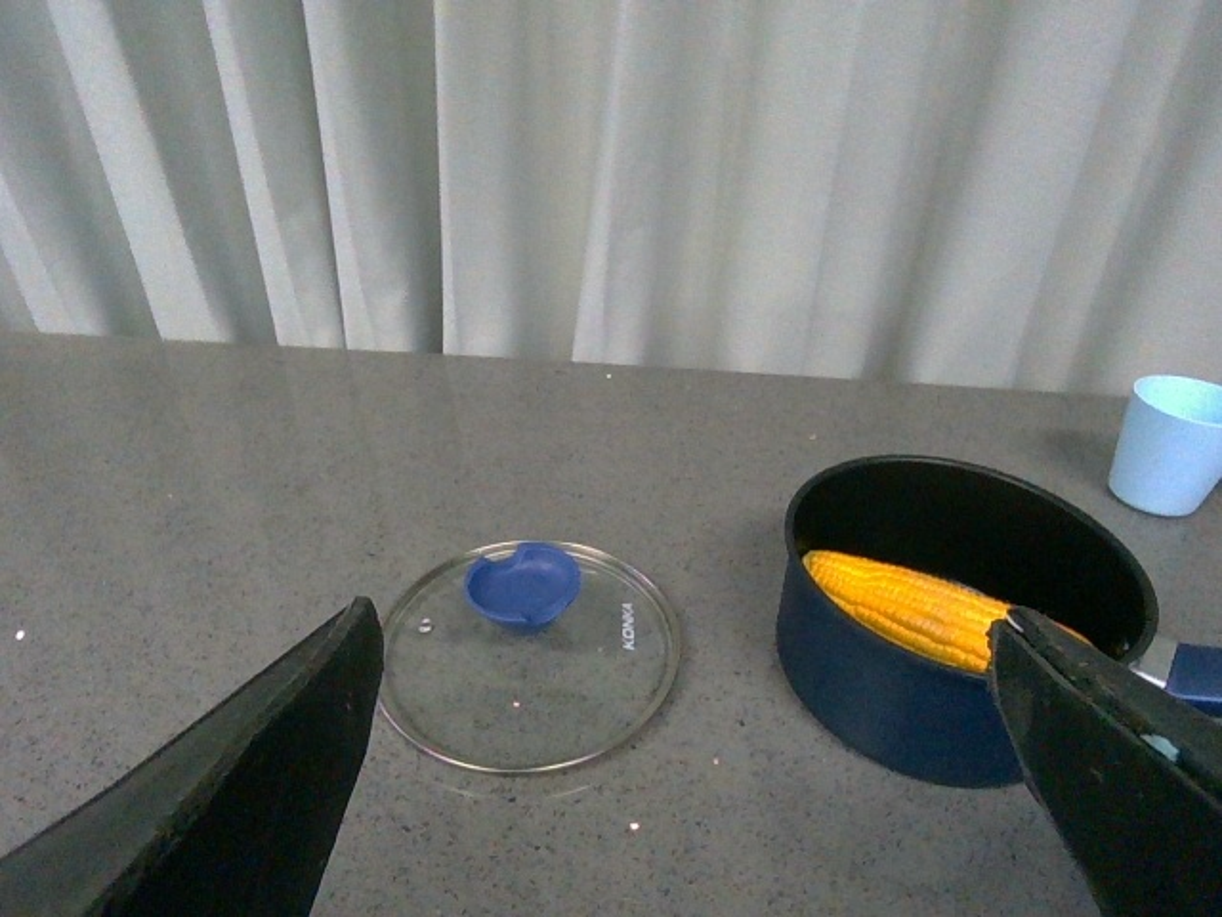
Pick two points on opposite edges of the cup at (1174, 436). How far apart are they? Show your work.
Real span ≈ 10.0 cm
Edge pixels: (1157, 512), (1188, 378)
Span in the image = sqrt((1188 - 1157)^2 + (512 - 378)^2) = 138 px
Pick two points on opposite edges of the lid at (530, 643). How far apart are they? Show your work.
Real span ≈ 11.8 cm
Edge pixels: (526, 771), (534, 542)
Span in the image = sqrt((534 - 526)^2 + (771 - 542)^2) = 229 px
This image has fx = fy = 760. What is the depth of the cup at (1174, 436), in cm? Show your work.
Distance from the camera = focal length * real span / span in the image = 760 * 10.0 / 138 = 55.1 cm
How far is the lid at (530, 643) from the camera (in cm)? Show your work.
Distance from the camera = focal length * real span / span in the image = 760 * 11.8 / 229 = 39.2 cm
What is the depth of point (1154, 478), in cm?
53.0
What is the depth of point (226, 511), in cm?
53.4
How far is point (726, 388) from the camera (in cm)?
70.4
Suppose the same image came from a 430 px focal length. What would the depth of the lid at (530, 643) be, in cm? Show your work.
Distance from the camera = focal length * real span / span in the image = 430 * 11.8 / 229 = 22.2 cm
